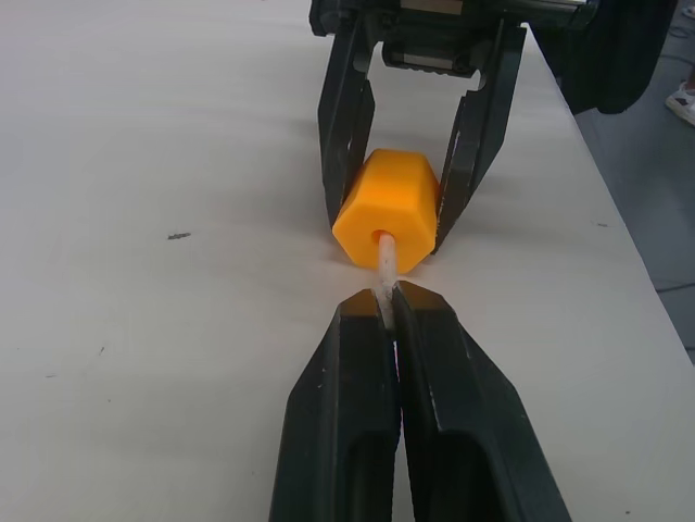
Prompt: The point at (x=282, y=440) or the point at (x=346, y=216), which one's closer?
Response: The point at (x=282, y=440)

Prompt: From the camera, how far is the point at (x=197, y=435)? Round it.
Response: Approximately 0.10 m

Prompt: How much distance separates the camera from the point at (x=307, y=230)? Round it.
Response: Approximately 0.16 m

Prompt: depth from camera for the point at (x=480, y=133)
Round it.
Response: Approximately 0.13 m

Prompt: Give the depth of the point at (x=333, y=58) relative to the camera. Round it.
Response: Approximately 0.14 m

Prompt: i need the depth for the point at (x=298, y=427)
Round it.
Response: Approximately 0.06 m

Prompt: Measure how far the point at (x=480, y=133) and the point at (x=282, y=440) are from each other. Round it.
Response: Approximately 0.11 m

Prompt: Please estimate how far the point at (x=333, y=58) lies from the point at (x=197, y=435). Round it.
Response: Approximately 0.12 m

